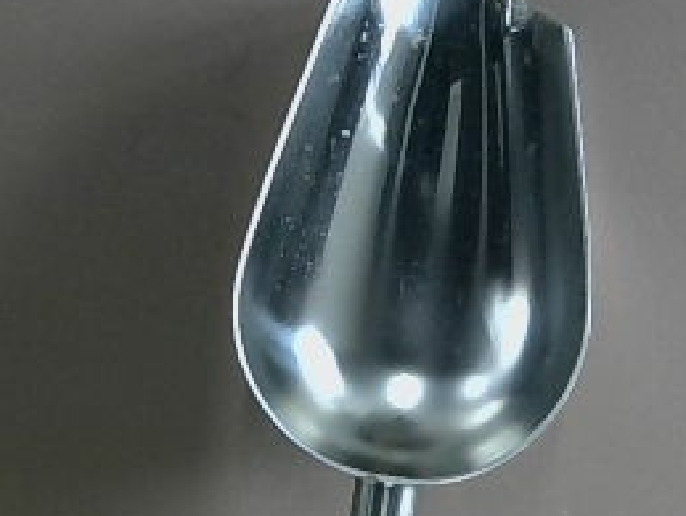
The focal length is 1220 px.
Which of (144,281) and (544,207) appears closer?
(544,207)

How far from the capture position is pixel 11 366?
0.387m

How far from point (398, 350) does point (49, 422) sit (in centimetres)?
11.9

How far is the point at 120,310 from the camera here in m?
0.385

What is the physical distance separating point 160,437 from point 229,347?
0.116ft

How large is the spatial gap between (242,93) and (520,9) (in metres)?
0.089

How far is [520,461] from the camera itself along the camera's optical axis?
37.7cm

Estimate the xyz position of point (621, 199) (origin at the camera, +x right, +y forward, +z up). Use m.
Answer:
(0.086, 0.375, 0.018)

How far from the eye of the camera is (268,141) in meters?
0.381

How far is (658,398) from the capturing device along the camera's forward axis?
1.227 feet

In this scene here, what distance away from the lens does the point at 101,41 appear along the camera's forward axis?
0.384 meters

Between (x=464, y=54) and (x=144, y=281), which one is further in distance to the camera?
(x=144, y=281)

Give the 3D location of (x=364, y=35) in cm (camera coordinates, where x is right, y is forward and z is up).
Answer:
(0.6, 35.7, 6.4)

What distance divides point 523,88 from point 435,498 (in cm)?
12.9

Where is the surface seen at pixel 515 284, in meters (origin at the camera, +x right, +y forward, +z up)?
(0.049, 0.343, -0.007)

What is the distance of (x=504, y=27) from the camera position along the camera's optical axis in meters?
0.360

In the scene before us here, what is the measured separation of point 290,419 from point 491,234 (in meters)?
0.077

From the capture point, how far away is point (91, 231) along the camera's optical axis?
1.264 ft

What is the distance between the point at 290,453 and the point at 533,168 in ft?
0.384

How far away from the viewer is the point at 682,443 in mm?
373

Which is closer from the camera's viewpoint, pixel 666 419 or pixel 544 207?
pixel 544 207
